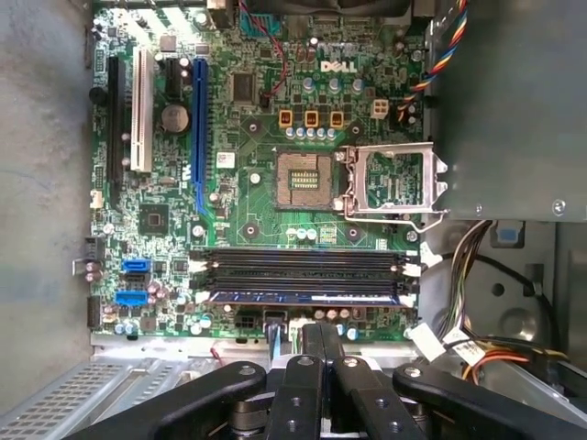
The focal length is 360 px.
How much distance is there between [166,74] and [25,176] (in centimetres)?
11.4

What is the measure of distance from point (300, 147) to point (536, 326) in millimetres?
228

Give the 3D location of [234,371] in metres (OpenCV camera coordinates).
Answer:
(-0.018, 0.044, 0.107)

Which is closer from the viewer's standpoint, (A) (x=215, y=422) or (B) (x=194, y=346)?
(A) (x=215, y=422)

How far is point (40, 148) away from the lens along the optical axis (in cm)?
22.2

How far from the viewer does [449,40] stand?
0.241 m

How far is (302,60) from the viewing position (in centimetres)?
26.5

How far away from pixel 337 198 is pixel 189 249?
4.58 inches

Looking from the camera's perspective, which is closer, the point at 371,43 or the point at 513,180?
the point at 513,180

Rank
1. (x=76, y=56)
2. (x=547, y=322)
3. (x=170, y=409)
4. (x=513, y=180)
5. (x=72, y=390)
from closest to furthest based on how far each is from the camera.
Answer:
(x=170, y=409), (x=513, y=180), (x=72, y=390), (x=76, y=56), (x=547, y=322)

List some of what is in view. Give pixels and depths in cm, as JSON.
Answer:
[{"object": "ram", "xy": [303, 297], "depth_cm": 25.1}, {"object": "motherboard", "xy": [249, 128], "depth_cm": 26.7}]

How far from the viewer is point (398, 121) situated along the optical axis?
262mm

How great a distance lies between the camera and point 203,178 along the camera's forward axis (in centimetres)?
26.1

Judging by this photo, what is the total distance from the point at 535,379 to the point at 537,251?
0.353ft

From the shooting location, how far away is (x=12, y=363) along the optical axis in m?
0.204

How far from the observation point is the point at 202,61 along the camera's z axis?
0.256m

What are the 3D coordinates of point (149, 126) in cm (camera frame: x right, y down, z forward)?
(-10.5, -7.1, 26.1)

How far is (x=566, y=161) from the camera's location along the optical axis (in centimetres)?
13.4
